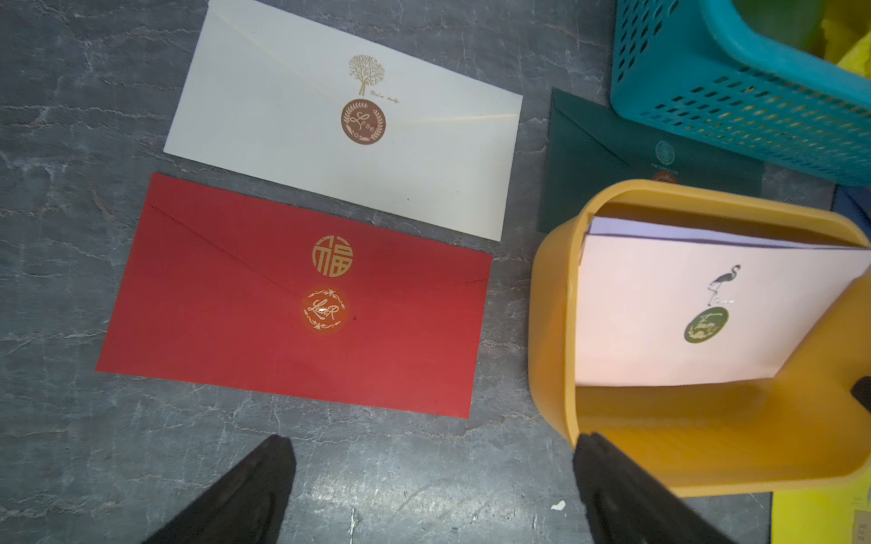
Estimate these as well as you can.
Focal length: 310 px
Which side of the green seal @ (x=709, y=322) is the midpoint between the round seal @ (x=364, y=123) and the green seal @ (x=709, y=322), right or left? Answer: Left
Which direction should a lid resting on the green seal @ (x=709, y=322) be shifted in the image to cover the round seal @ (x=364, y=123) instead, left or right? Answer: Left
